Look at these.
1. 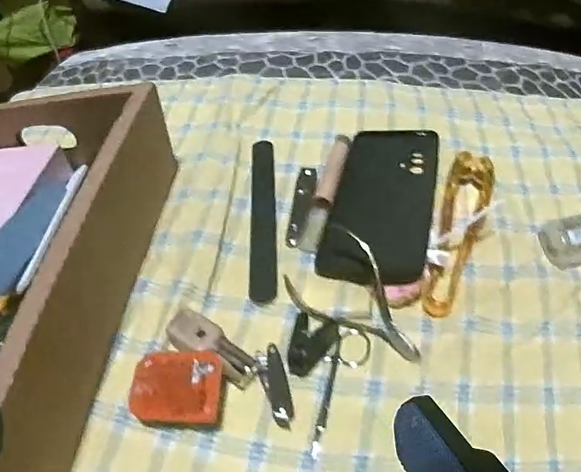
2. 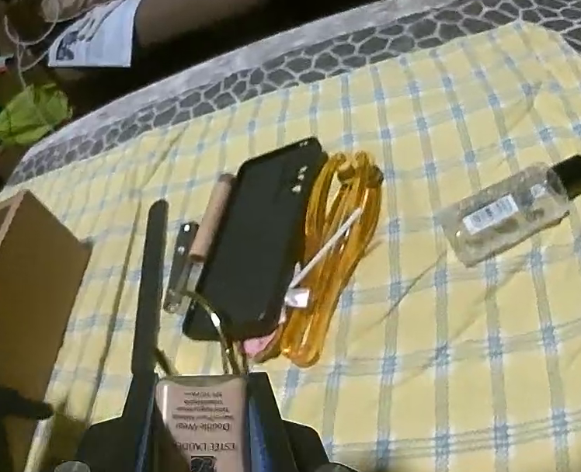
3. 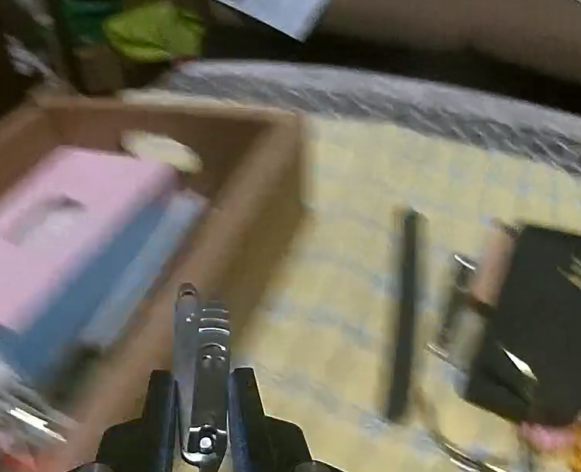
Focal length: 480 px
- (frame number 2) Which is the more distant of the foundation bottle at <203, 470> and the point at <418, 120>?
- The point at <418, 120>
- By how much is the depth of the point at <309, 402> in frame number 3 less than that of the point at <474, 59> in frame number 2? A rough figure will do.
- 12 cm
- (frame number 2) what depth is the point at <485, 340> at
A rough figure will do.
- 23 cm
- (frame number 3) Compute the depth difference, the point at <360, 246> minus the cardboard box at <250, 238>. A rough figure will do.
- 9 cm
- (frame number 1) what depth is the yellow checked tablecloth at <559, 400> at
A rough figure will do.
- 25 cm
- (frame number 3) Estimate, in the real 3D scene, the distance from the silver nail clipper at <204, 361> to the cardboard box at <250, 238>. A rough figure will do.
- 11 cm
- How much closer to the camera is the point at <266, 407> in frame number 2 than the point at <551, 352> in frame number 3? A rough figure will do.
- 14 cm
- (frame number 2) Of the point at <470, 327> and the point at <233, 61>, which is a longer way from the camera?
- The point at <233, 61>
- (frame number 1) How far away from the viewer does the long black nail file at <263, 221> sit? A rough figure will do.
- 36 cm
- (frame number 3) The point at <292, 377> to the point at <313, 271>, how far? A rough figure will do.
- 8 cm
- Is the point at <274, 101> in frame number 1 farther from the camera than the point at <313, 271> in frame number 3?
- Yes
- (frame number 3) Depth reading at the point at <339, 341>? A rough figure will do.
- 27 cm
